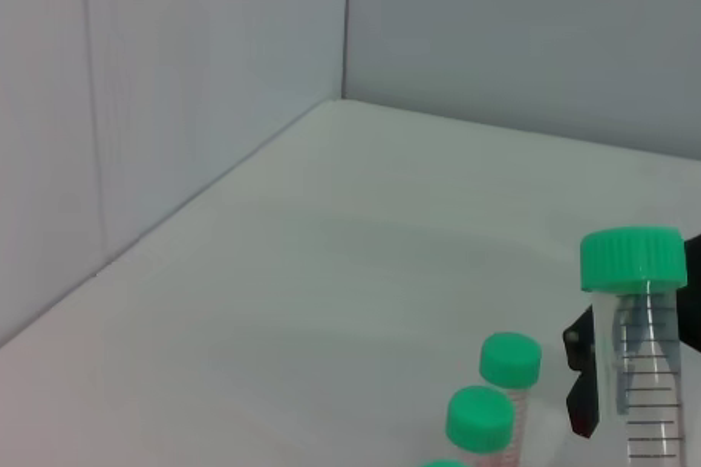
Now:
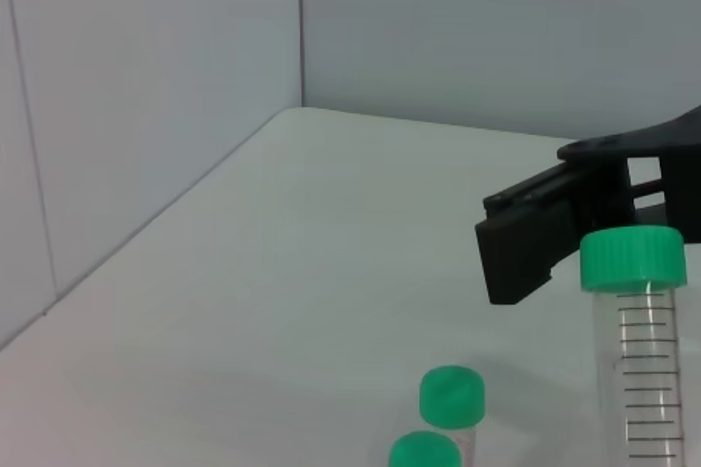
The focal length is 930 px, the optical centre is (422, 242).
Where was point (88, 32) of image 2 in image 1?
[154, 9]
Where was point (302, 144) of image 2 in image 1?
[342, 134]
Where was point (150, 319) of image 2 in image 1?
[197, 287]
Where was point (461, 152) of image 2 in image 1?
[496, 150]
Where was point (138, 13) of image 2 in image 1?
out of view
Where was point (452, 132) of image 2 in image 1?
[488, 131]
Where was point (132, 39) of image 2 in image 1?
[193, 19]
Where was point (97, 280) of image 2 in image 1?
[146, 249]
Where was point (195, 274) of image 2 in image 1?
[239, 249]
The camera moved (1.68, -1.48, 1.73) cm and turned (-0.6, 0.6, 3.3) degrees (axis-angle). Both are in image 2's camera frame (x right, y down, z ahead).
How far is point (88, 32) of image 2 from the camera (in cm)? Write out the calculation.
Match in image 1: (154, 9)
Lens distortion: small
Corrected for the turn = (154, 9) rotated by (0.6, -0.6, -3.3) degrees = (129, 14)
Shift in x = 129 - 88 = 41 px
Pixels from centre = 129 - 422 = -293 px
Depth = (focal length * move right - pixels from centre * move ahead) / shift = (930 * 1.68 - (-293) * 1.73) / 41 = (1562.4 - (-506.89)) / 41 = 2069.29 / 41 = 50.5 cm
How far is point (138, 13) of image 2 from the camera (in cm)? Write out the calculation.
Match in image 1: out of view, so can't triangulate
Estimated depth ≈ 56.0 cm
